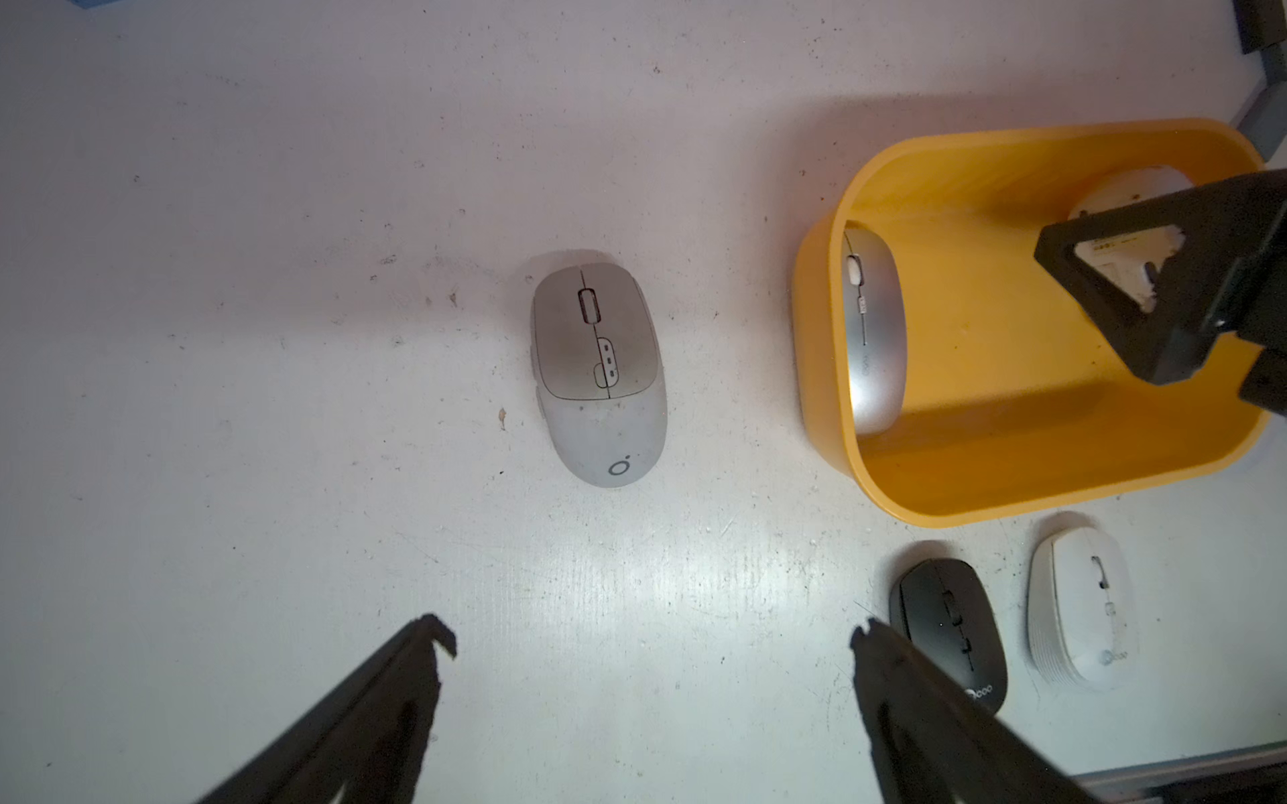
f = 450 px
Figure out the length of the grey-white mouse at pixel (x=596, y=356). (Unit: mm)
108
Quick one: is the grey-white mouse at pixel (x=596, y=356) under 100 millimeters wide? (Y/N)
Y
Let me know the depth of the grey-white mouse at pixel (x=596, y=356). (Unit: mm)
212
What is the Euclidean distance between the silver mouse at pixel (x=869, y=275) and the white mouse at pixel (x=1083, y=626) in mm?
243
